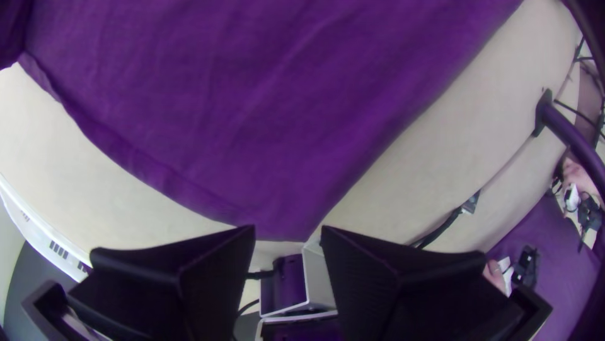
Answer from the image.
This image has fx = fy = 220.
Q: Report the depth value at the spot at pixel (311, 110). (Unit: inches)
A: 4.3 inches or so.
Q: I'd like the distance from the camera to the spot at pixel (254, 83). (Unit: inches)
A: It's 3.9 inches away.
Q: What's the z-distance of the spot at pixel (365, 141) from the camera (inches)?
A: Its depth is about 4.8 inches.
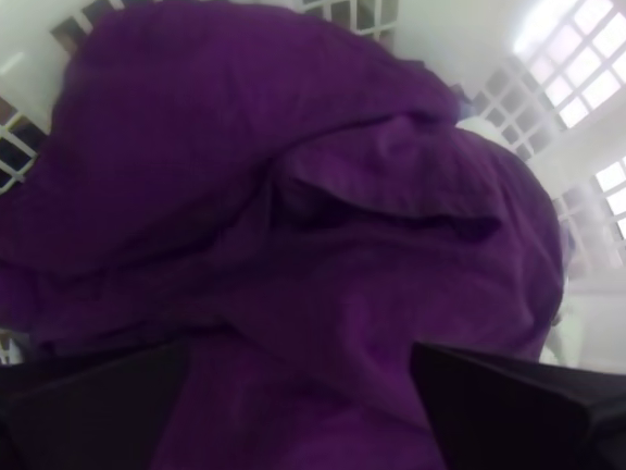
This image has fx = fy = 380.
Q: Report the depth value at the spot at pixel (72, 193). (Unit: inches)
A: 5.9 inches or so.
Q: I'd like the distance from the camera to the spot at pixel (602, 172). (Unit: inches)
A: It's 8.8 inches away.
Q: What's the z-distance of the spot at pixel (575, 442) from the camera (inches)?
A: Its depth is about 1.7 inches.
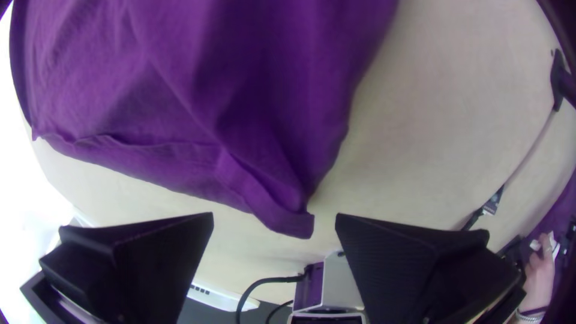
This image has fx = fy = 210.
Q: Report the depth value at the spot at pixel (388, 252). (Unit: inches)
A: 2.4 inches or so.
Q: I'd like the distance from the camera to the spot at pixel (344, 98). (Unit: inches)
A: It's 3.3 inches away.
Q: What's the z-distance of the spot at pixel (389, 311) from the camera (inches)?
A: Its depth is about 2.1 inches.
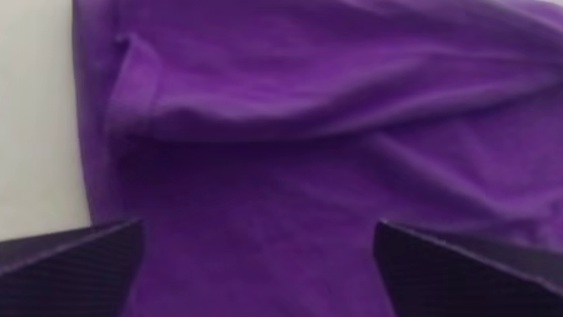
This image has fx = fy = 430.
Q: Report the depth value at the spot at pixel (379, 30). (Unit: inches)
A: 9.8 inches or so.
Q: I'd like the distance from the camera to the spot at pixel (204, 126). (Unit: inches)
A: It's 7.5 inches away.
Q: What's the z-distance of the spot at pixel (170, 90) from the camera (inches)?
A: Its depth is about 7.3 inches.
